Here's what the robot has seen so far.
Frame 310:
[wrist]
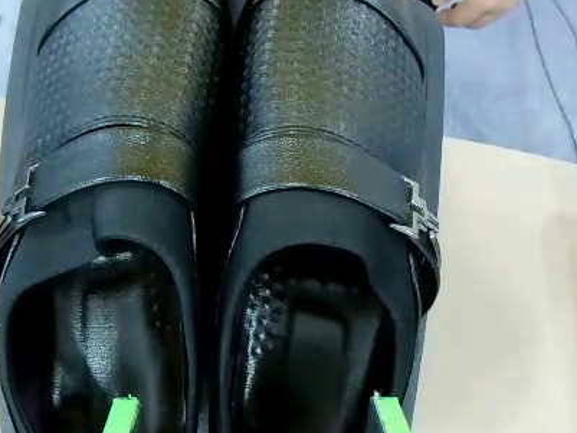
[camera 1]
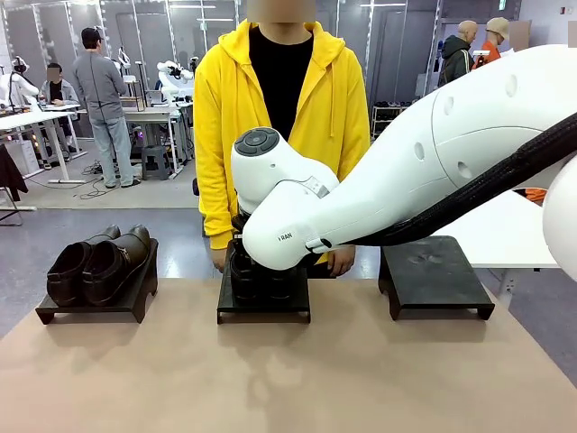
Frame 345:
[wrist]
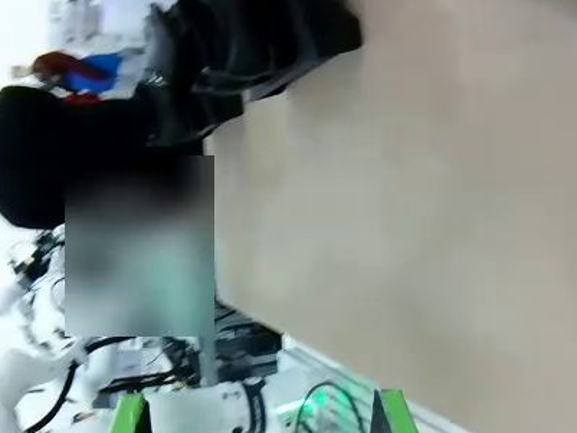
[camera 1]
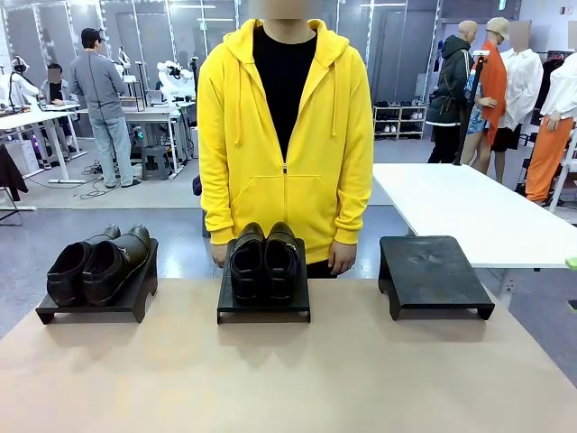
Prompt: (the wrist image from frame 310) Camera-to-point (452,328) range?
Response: roughly 32.4 centimeters

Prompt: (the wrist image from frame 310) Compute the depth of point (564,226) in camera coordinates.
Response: roughly 35.4 centimeters

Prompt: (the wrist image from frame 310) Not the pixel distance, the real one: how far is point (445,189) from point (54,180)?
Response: roughly 27.0 centimeters

